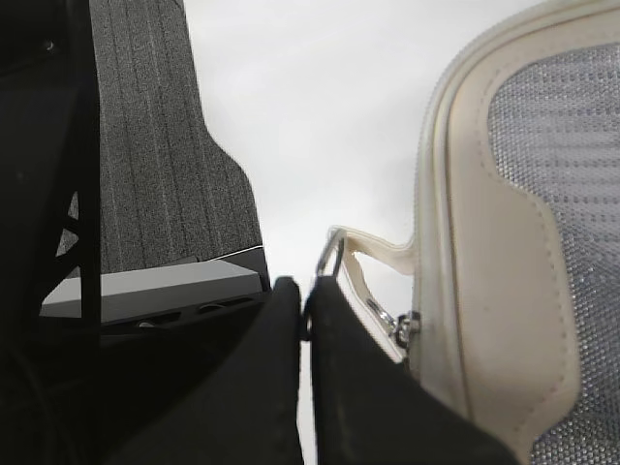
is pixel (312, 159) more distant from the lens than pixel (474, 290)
yes
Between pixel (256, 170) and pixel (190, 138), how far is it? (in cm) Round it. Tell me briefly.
Straight line: 114 cm.
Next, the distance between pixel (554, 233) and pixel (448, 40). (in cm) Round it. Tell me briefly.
Approximately 18 cm.
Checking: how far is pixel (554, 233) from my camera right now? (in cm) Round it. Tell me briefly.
Depth: 14 cm.
